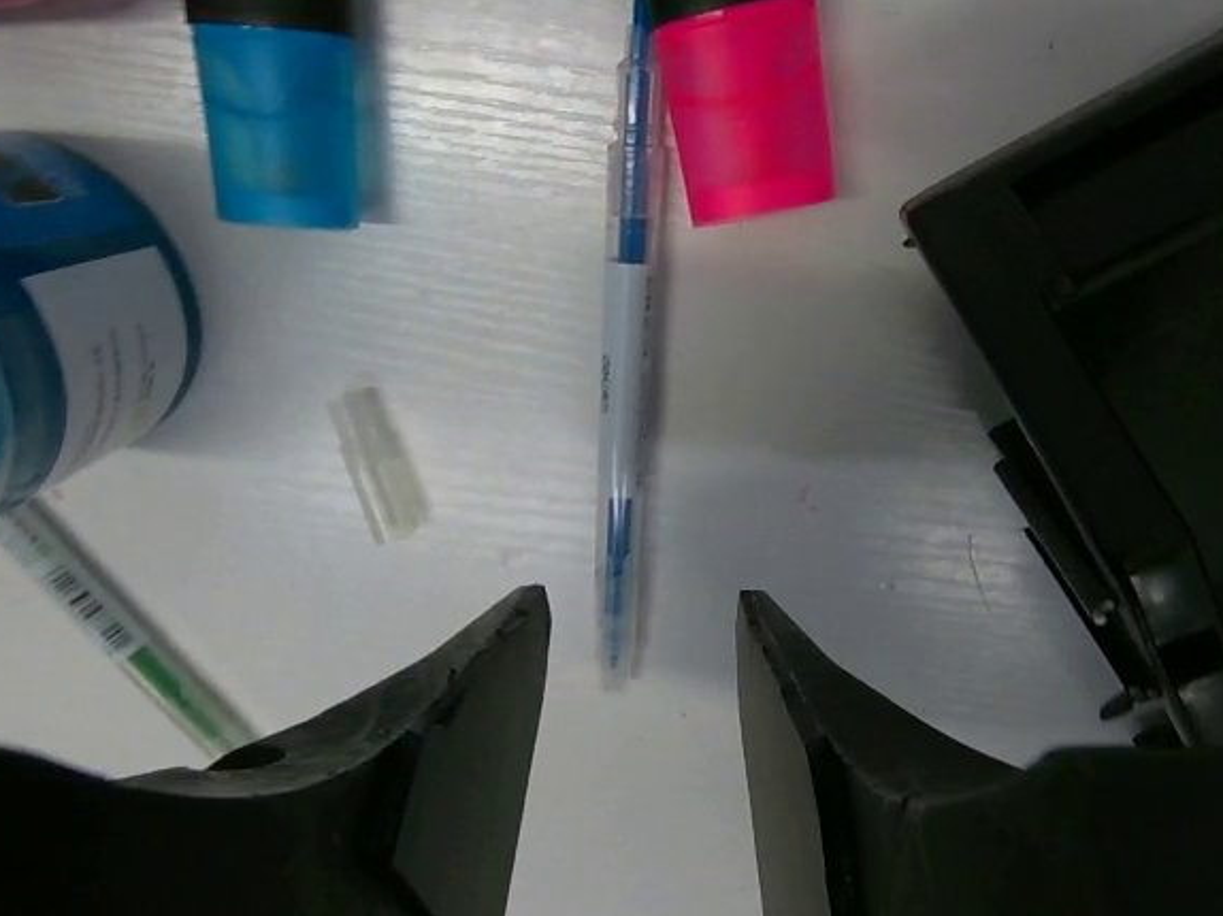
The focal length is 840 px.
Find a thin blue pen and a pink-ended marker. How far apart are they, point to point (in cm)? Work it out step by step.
Thin blue pen: at (636, 152), depth ≈ 15.3 cm
Pink-ended marker: at (744, 82), depth ≈ 13.5 cm
Gap in the image plane ≈ 1.9 cm
Depth gap = 15.3 - 13.5 = 1.8 cm
Distance = √(gap in the image plane² + depth gap²) = √(1.9² + 1.8²) = 2.6 cm
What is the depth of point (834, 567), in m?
0.19
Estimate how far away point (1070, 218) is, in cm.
11.9
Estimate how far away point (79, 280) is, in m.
0.14
